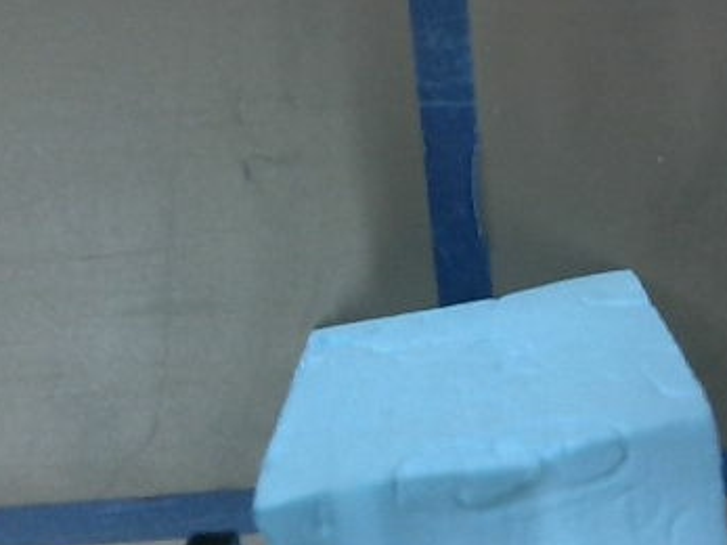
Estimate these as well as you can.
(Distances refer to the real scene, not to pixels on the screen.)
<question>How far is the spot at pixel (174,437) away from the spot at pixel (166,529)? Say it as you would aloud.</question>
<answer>twenty millimetres</answer>
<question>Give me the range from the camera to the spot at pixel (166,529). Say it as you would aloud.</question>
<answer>two hundred millimetres</answer>
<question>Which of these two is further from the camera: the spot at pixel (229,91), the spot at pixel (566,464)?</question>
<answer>the spot at pixel (229,91)</answer>
